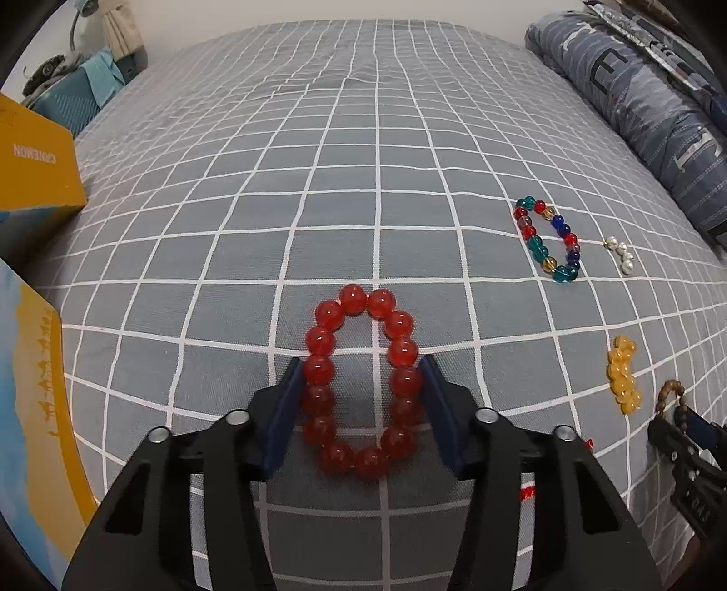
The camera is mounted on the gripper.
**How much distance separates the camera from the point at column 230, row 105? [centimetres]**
30.2 centimetres from the camera.

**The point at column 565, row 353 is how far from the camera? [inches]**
I'd say 4.7 inches.

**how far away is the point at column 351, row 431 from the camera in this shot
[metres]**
Approximately 0.104 metres.

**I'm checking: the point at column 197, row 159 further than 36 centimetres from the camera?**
no

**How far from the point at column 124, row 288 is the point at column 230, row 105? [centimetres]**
Looks like 32.3 centimetres.

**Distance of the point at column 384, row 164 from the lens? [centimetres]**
Somewhere near 20.1 centimetres.

